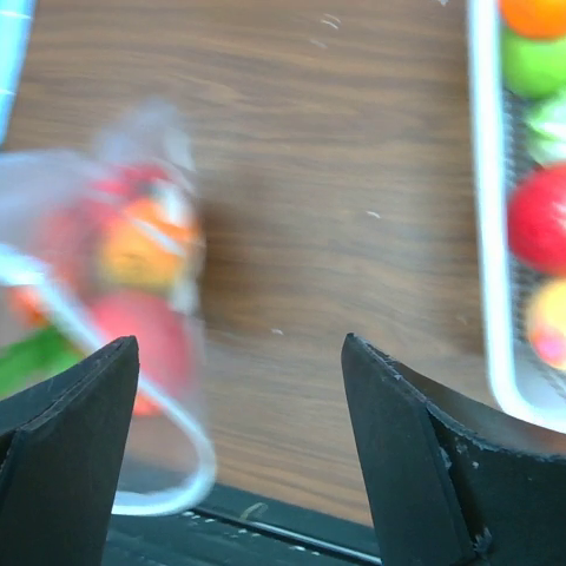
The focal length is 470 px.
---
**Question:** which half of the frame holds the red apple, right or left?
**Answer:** right

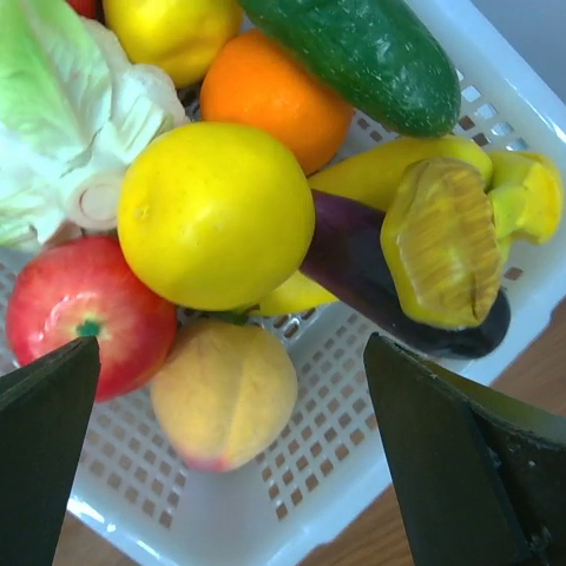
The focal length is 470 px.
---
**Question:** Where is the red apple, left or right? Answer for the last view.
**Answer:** left

